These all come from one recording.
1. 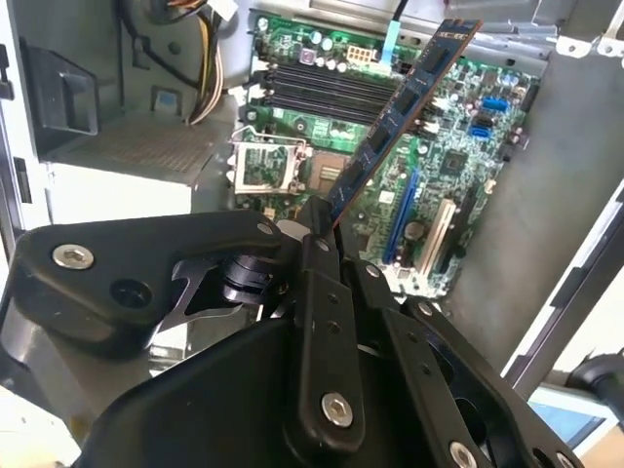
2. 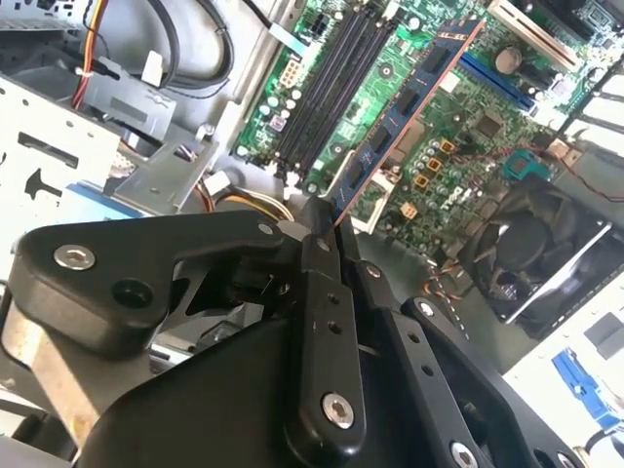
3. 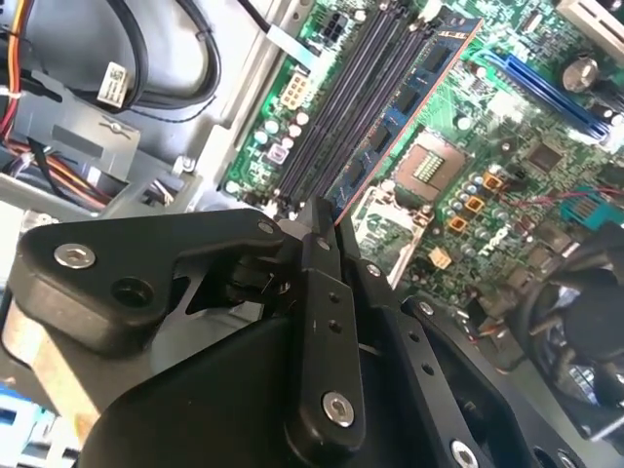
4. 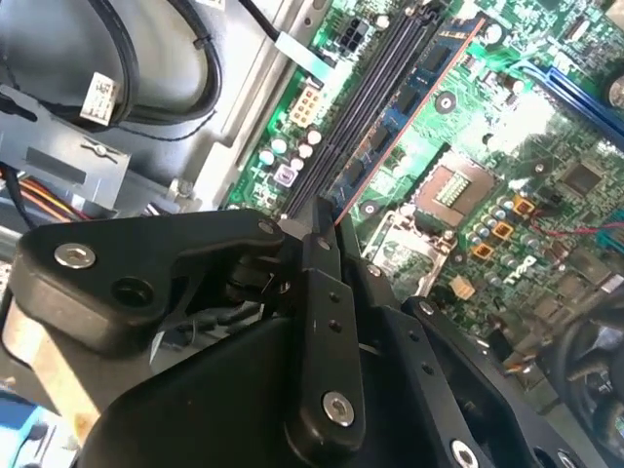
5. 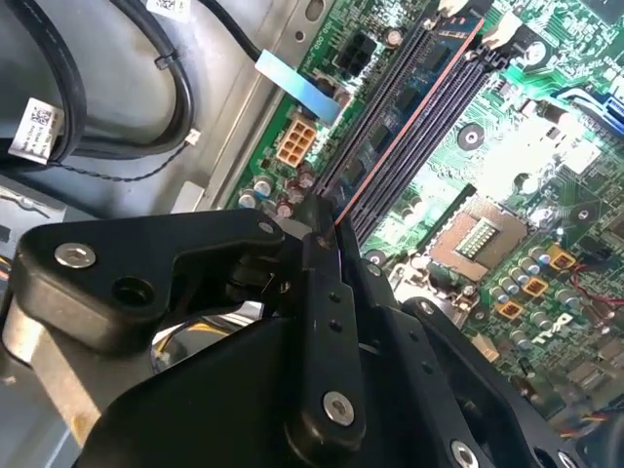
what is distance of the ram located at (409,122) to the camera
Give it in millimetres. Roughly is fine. Around 139 mm
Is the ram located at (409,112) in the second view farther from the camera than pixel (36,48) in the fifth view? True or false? False
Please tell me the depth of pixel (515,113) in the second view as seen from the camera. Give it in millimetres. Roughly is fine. Around 334 mm
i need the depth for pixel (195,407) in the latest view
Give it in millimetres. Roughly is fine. Around 60 mm
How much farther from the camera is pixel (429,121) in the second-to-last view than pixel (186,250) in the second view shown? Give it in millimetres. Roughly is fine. 136 mm
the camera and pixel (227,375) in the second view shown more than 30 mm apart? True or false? True
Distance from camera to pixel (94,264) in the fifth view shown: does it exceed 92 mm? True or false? False
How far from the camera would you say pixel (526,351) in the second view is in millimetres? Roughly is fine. Around 260 mm
